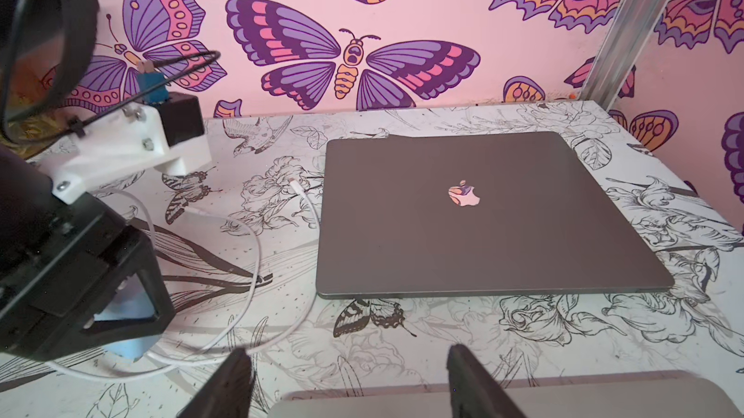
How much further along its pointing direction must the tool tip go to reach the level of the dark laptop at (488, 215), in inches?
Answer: 8.5
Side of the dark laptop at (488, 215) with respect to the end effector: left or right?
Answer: right
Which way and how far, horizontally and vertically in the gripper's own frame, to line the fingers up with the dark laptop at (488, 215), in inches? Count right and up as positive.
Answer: [5.6, -3.2]
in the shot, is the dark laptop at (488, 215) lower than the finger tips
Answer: no
